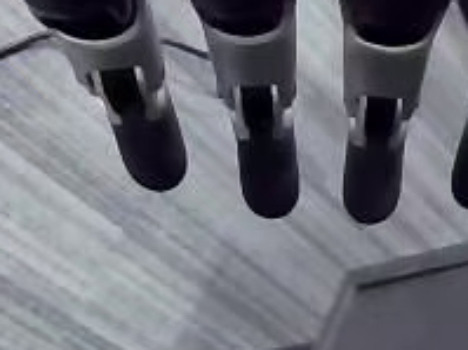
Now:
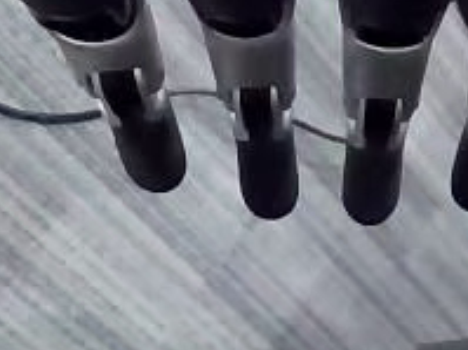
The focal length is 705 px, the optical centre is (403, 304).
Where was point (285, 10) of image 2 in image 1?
on the gripper
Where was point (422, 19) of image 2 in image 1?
on the gripper
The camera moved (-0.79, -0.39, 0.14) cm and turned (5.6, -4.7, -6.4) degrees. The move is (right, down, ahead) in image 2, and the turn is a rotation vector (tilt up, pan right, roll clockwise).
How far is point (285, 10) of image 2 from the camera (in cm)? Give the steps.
Match in image 1: it moves with the camera, so can't triangulate
Depth by eye ≈ 11.5 cm
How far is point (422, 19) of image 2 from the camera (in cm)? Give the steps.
Match in image 1: it moves with the camera, so can't triangulate
Depth by eye ≈ 10.4 cm
